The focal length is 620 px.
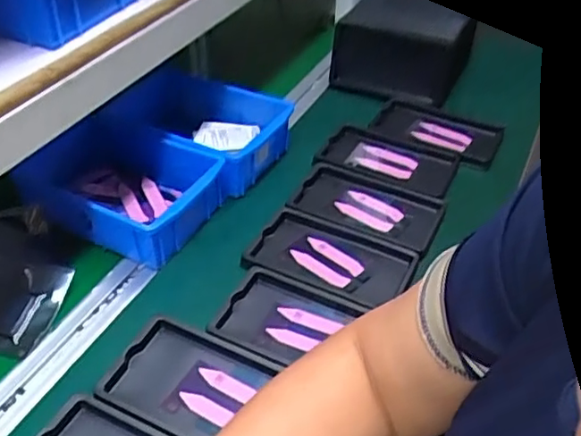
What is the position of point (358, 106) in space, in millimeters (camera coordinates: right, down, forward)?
(92, -150, 833)

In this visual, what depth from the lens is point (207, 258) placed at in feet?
2.032

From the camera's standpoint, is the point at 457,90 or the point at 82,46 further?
the point at 457,90

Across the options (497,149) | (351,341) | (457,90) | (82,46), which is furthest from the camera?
(457,90)

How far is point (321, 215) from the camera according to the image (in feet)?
2.206

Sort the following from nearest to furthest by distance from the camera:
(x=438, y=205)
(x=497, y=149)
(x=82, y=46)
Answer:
1. (x=82, y=46)
2. (x=438, y=205)
3. (x=497, y=149)

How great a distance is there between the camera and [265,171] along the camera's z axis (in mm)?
721

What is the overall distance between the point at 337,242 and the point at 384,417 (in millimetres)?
270

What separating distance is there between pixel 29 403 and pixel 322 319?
0.261 metres

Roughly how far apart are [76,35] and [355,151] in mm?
383

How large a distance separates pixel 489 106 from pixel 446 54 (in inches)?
3.48

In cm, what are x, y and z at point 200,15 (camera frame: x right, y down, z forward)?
(-8.8, -19.8, 60.4)

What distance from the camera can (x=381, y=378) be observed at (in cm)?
38.4

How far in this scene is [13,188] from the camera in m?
0.616

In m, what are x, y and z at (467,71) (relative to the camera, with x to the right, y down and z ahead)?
(0.243, -0.202, 0.845)

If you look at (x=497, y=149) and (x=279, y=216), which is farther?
(x=497, y=149)

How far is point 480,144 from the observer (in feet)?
2.534

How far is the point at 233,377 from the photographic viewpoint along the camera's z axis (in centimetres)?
52.1

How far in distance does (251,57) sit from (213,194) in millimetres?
445

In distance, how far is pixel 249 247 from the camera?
24.46 inches

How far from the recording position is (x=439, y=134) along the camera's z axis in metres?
0.802

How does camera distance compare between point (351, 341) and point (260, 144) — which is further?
point (260, 144)

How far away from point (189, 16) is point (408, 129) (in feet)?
1.111
